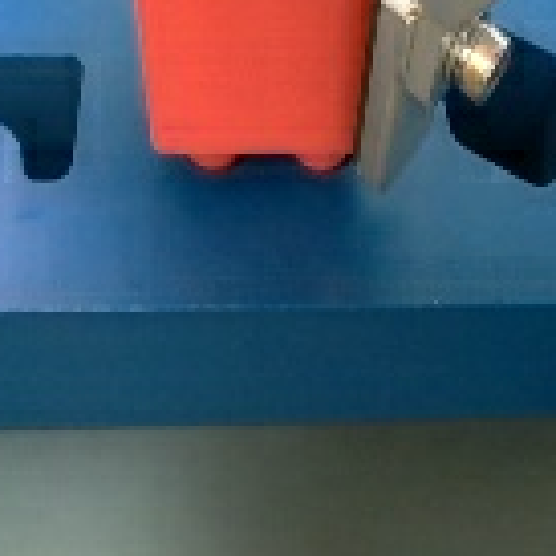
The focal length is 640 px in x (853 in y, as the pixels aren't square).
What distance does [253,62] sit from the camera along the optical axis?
122mm

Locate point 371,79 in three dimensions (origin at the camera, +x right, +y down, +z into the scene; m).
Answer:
(0.018, -0.029, 0.120)

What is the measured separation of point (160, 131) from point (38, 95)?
0.181ft

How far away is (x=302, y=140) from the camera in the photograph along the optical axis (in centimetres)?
13.5

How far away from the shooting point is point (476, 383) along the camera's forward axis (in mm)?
170

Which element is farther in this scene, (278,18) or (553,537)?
(553,537)

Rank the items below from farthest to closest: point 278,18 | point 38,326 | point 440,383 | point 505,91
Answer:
point 505,91
point 440,383
point 38,326
point 278,18

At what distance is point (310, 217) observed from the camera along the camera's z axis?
149 mm

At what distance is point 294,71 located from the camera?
123 mm

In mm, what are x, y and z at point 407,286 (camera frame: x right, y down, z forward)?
(29, 1, 144)

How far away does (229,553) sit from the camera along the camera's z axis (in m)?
0.164

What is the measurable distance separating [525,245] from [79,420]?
0.116m

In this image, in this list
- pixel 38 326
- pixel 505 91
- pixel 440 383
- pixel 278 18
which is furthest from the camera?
pixel 505 91

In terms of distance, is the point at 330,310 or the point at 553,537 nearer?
the point at 330,310

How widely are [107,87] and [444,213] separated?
8.7 cm

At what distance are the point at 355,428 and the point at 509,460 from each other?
43 mm

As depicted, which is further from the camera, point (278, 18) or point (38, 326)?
point (38, 326)

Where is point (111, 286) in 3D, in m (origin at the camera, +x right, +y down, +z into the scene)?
(-0.036, 0.001, 0.137)

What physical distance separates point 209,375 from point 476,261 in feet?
0.217

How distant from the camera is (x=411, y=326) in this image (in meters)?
0.147

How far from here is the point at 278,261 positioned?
0.469 ft

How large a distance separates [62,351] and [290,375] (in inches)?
2.13

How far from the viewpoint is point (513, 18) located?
0.185 metres
